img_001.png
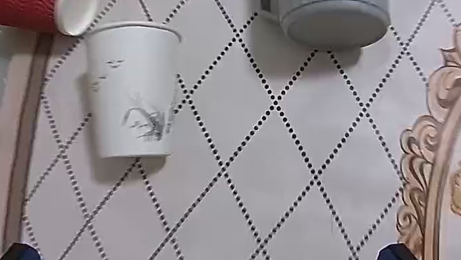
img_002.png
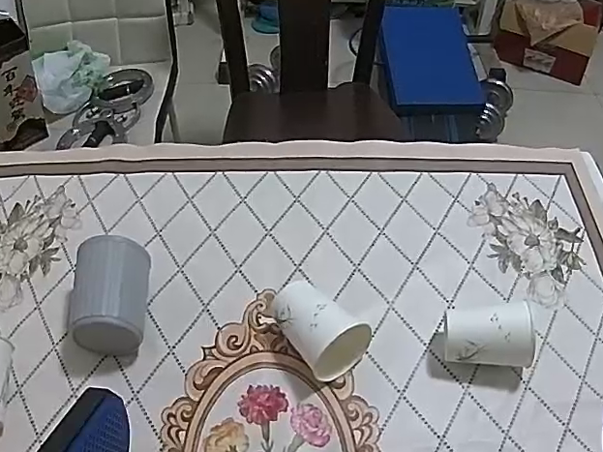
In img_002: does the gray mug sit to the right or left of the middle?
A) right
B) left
B
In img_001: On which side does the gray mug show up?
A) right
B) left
A
